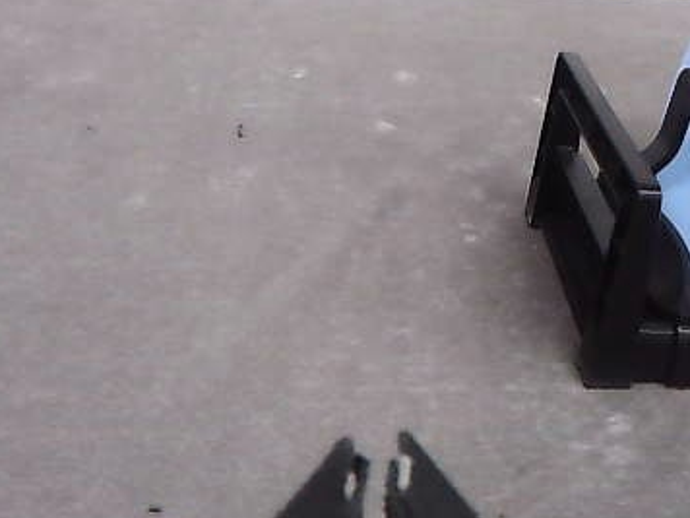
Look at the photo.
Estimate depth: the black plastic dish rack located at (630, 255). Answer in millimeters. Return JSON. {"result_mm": 281}
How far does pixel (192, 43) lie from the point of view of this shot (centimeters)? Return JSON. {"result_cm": 56.8}
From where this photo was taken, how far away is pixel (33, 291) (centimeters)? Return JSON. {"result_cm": 34.0}
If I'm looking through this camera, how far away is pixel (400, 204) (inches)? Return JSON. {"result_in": 16.1}
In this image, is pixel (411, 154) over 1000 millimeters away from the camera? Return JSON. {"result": false}
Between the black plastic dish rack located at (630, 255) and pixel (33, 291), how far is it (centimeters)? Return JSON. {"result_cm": 21.9}
